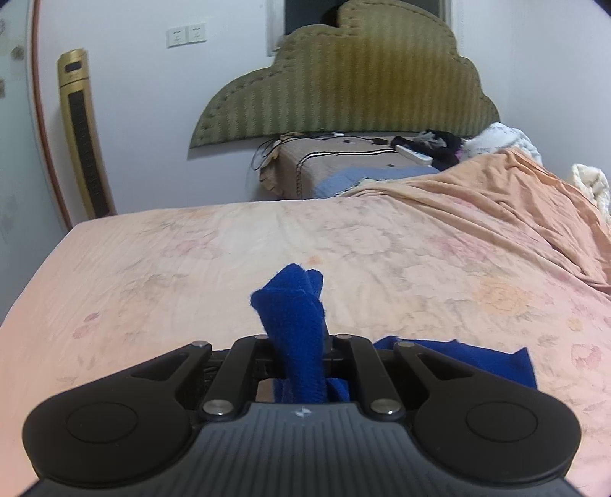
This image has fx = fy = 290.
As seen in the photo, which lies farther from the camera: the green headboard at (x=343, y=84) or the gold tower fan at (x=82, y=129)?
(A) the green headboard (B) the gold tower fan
A
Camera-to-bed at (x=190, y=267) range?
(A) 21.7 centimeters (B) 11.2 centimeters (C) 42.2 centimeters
C
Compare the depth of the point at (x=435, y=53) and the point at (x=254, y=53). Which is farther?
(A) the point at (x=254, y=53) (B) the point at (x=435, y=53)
B
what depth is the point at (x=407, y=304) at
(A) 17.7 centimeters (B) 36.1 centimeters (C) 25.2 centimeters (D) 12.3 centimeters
B
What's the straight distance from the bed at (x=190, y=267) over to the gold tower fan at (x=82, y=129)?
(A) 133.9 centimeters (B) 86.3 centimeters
B
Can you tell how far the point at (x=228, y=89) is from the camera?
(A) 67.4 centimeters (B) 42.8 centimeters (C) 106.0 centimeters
C
